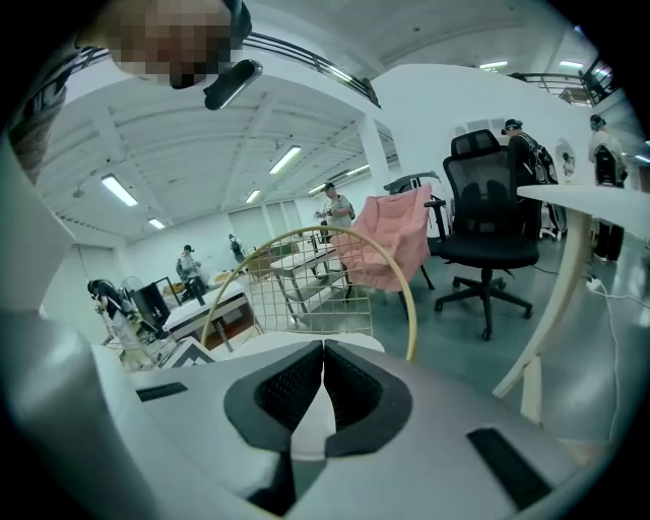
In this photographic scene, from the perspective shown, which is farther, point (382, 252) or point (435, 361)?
point (435, 361)

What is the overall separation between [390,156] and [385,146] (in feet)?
3.941

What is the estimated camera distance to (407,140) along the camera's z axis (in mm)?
2353

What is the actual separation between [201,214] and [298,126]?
13.272 ft

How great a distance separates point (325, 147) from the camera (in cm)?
327.1

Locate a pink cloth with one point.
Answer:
(391, 239)

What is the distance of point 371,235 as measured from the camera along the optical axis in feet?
4.338

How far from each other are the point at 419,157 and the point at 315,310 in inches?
128.93

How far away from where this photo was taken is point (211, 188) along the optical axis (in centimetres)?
335.8

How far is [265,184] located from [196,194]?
2.137 metres

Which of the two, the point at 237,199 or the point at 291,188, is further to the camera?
the point at 291,188

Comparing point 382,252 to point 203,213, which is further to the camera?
point 203,213

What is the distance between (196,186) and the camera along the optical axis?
9.377 feet

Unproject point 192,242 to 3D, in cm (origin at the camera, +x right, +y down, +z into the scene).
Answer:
(-430.1, -68.4, 401.2)

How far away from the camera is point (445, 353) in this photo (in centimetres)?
60.8

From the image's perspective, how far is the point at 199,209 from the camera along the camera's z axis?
399.9 centimetres

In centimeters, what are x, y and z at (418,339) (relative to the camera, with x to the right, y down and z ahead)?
(54.6, 44.7, 76.2)

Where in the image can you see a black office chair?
(488, 204)

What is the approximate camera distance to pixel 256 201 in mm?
4852
